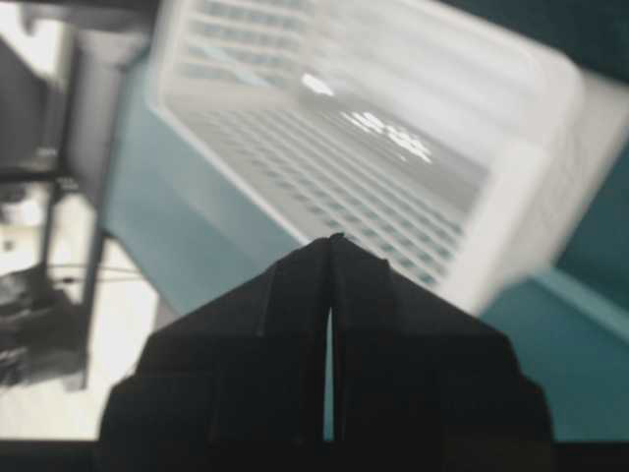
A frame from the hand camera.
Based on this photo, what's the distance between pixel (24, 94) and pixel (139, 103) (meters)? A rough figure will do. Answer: 1.32
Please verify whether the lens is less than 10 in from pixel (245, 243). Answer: No
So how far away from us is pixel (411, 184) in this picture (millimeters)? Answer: 433
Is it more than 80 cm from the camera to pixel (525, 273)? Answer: No
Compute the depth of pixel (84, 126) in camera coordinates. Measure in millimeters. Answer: 873
